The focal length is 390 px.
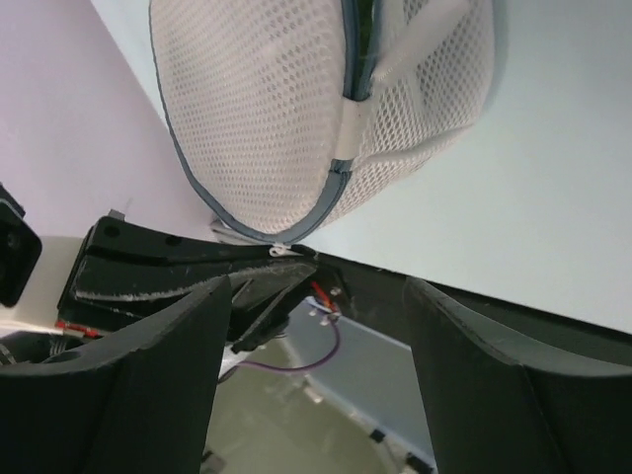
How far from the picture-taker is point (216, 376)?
128mm

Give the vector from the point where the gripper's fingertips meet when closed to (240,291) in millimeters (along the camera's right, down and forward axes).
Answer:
(-43, 18, 82)

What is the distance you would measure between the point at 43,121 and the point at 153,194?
0.202 m

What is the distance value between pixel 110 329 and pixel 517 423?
207 millimetres

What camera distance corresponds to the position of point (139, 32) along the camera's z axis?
1.728ft

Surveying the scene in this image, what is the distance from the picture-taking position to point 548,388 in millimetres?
54

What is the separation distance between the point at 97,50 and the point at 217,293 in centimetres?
69.0

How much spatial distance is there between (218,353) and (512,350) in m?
0.092

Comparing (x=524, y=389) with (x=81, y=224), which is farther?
(x=81, y=224)

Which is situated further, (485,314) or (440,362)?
(485,314)

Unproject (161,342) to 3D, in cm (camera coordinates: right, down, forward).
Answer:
(-3.4, 2.4, 8.5)

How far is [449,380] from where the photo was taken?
0.095m

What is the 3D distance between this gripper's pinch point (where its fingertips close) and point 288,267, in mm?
74

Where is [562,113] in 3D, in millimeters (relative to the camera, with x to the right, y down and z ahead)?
(143, -70, 216)

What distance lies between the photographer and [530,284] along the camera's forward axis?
305mm

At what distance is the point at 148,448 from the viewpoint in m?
0.079

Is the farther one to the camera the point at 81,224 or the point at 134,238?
the point at 81,224

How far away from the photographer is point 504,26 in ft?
0.694

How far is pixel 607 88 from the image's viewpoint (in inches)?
7.66

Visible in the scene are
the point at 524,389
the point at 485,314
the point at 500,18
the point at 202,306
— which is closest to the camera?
the point at 524,389

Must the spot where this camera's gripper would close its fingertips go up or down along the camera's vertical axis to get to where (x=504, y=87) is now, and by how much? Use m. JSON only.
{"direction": "up", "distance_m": 0.107}

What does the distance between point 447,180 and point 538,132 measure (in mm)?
81

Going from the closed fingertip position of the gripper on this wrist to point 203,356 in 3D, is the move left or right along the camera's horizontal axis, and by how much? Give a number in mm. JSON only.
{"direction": "left", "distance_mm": 32}

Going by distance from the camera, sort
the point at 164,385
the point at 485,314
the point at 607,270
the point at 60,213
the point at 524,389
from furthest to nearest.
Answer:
the point at 60,213 > the point at 485,314 > the point at 607,270 > the point at 164,385 > the point at 524,389

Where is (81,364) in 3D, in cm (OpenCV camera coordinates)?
(-4.1, 2.3, 6.7)

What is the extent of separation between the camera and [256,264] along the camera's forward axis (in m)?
0.222

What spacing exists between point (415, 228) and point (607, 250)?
15.4 centimetres
